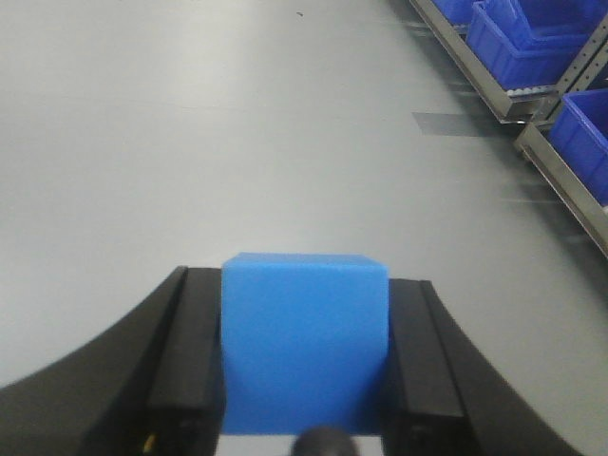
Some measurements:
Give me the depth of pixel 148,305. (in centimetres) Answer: 9.9 centimeters
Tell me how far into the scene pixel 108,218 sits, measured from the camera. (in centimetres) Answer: 131.7 centimeters
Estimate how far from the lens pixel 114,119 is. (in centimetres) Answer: 160.2 centimeters
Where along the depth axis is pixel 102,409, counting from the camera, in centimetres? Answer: 6.6 centimeters
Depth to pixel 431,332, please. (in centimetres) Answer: 9.8 centimeters
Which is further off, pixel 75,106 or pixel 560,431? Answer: pixel 75,106
